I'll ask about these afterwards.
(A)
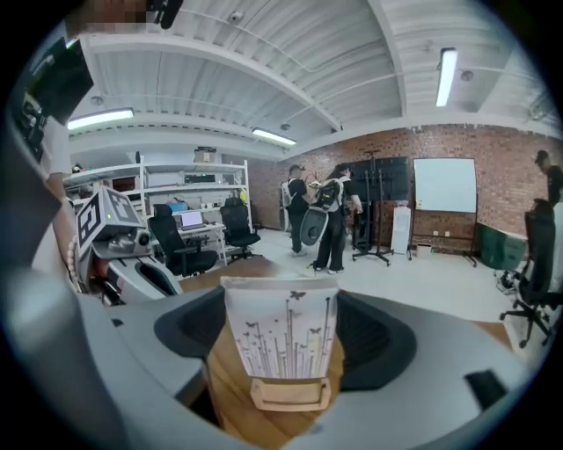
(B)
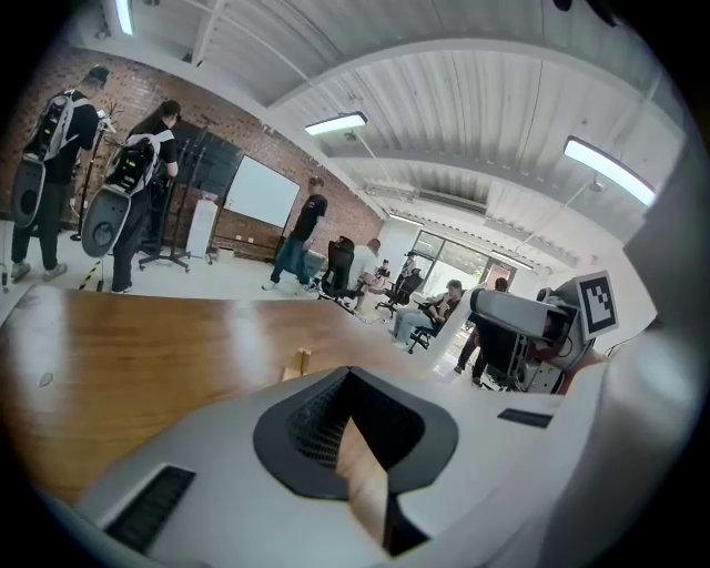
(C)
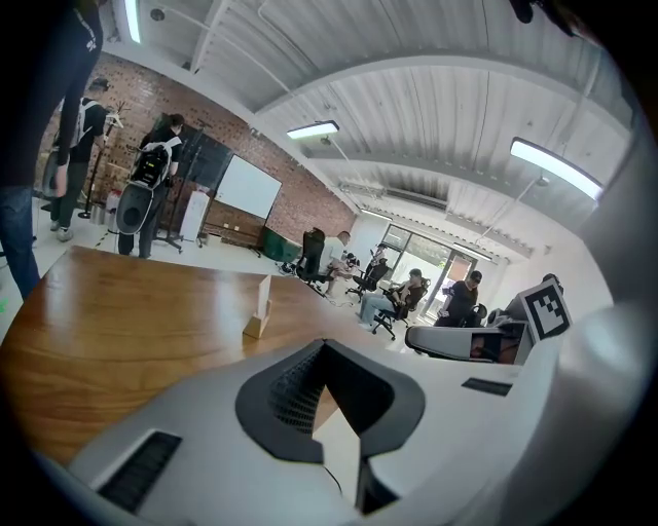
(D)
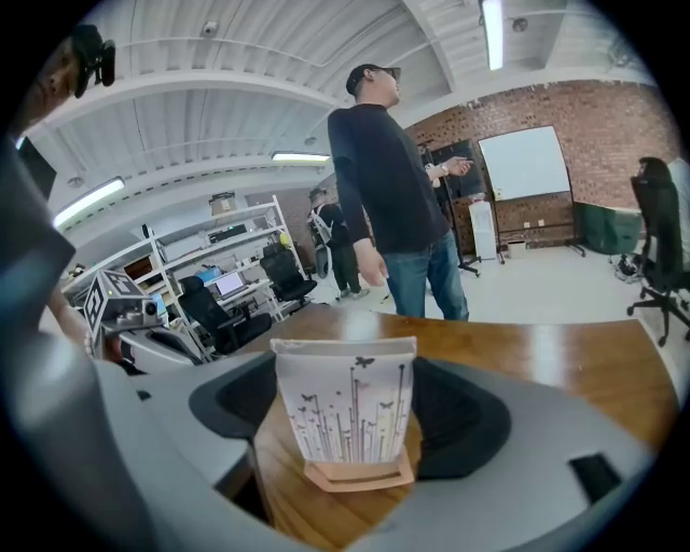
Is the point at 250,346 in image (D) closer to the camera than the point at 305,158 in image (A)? Yes
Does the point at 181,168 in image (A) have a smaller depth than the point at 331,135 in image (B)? Yes
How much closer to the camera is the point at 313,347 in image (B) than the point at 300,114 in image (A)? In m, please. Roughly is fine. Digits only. 1.8
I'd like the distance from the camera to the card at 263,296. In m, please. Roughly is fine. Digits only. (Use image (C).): 0.4
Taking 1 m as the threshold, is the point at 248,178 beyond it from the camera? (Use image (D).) Yes
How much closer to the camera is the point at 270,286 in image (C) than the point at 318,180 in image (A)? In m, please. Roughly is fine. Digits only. 2.6
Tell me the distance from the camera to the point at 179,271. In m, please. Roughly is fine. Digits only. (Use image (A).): 1.2
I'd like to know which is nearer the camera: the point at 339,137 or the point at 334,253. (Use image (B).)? point at 334,253
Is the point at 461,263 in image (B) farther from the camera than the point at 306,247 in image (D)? No
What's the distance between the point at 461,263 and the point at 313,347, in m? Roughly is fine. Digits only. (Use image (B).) 5.0
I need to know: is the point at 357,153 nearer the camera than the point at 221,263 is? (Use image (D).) Yes
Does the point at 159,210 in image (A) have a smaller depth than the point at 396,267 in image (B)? Yes
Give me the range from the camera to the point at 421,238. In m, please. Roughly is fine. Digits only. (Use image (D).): 0.6
